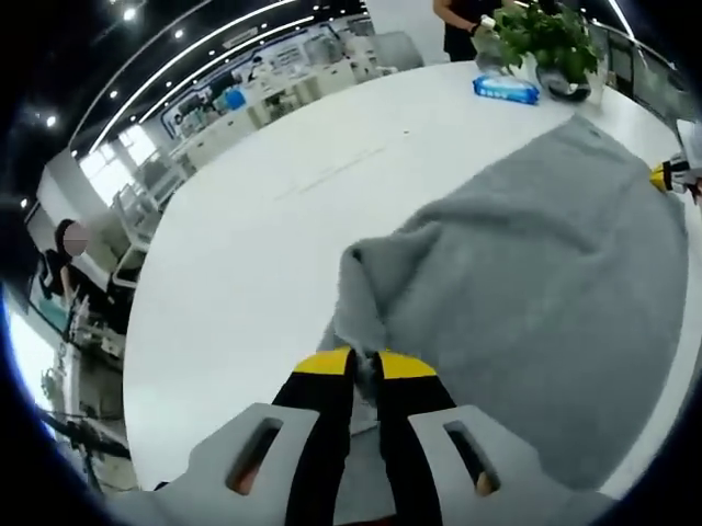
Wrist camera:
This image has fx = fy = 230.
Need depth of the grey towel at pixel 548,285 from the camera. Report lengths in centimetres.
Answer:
14
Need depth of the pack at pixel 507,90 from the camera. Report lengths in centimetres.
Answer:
35
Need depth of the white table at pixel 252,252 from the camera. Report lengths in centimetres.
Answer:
29
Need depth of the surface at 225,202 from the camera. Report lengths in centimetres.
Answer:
41
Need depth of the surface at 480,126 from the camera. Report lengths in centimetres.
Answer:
33
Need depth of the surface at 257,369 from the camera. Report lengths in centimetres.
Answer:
18
